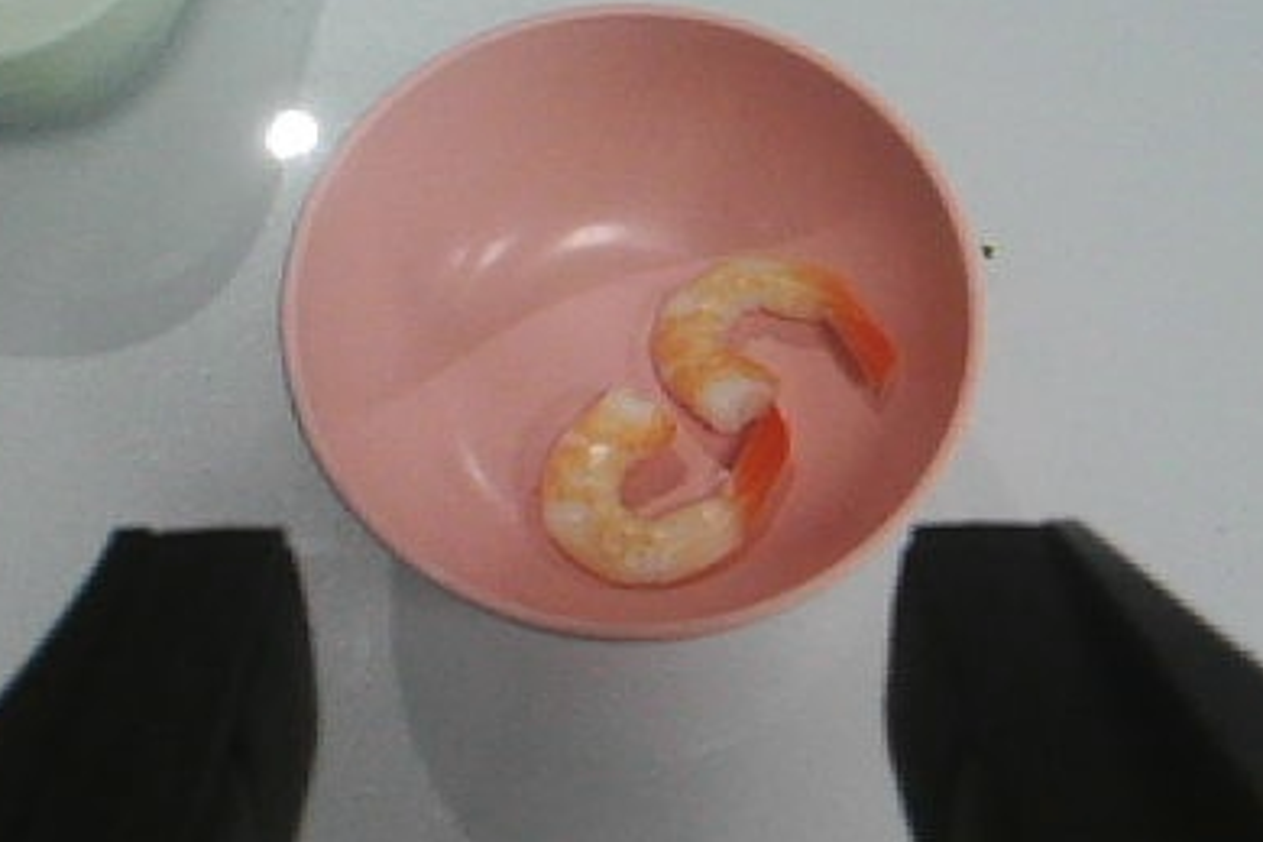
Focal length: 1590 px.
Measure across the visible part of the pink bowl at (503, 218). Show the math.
Actual size ~ 13.2 cm
Edges: (283, 322), (979, 322)
Apparent size = 979 - 283 = 696 px
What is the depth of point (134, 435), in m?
0.359
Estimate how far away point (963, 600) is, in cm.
10.2
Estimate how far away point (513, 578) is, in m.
0.314
